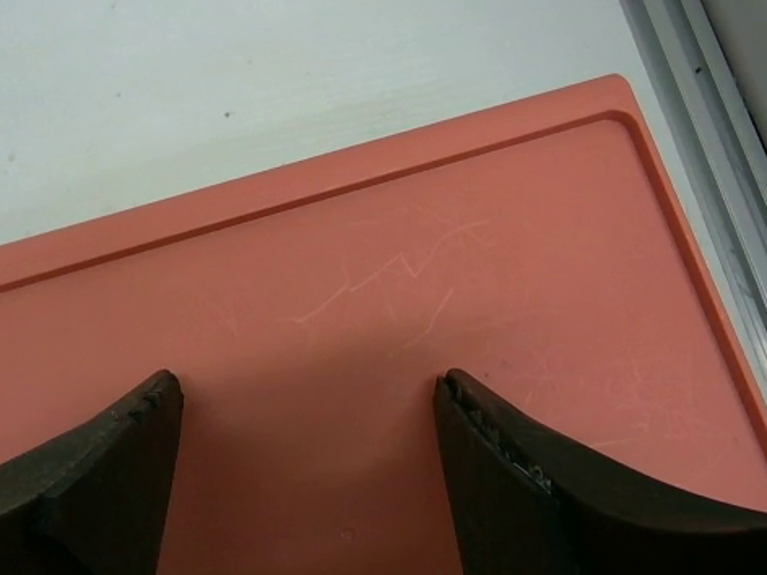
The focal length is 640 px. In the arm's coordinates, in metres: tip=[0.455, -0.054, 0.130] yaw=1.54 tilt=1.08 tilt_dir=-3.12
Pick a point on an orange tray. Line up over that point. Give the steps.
Orange tray: pixel (507, 244)
Where the gripper would land: (307, 386)
Offset right in the image ≈ 0.048 m
Offset up in the image ≈ 0.032 m
Image right, in the arm's axes = (cos(yaw), sin(yaw)) = (cos(1.54), sin(1.54)) = (0.031, 1.000)
Image up, in the arm's axes = (-sin(yaw), cos(yaw)) = (-1.000, 0.031)
Move = offset right × image right + offset up × image up = 0.048 × (0.031, 1.000) + 0.032 × (-1.000, 0.031) = (-0.031, 0.049) m
New position = tip + move = (0.455, -0.054) + (-0.031, 0.049) = (0.424, -0.005) m
Length of the move = √((-0.031)² + 0.049²) = 0.058 m
Already lined up (within 0.02 m)? 0.058 ≥ 0.02, so no
